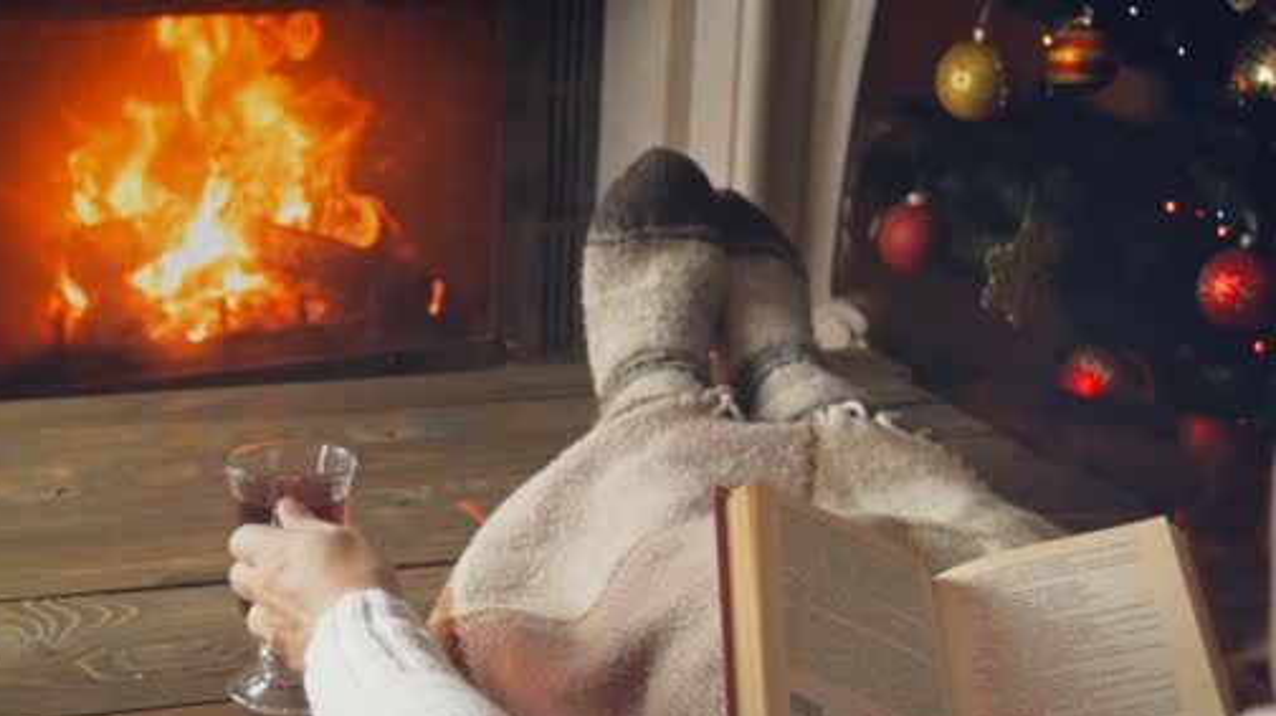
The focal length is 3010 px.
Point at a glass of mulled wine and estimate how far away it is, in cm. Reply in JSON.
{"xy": [259, 507], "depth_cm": 159.5}
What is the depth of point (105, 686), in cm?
163.6
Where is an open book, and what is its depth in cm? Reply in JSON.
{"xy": [975, 659], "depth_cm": 149.1}
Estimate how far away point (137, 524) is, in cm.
184.5
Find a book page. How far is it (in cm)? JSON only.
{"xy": [1100, 671], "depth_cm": 147.6}
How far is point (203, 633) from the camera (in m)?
1.696
